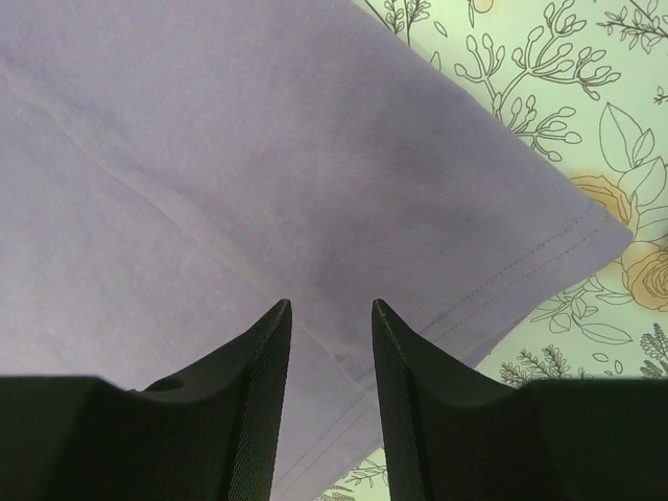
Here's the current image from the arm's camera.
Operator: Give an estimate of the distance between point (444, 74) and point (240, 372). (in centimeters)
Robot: About 12.6cm apart.
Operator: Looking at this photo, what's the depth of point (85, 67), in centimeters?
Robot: Its depth is about 16.9cm.
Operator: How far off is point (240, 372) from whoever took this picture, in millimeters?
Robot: I'd say 81mm.
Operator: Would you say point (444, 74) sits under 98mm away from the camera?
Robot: no
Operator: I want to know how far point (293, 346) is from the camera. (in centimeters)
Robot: Looks like 19.5cm.
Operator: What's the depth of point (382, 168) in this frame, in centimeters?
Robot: That's 16.1cm.
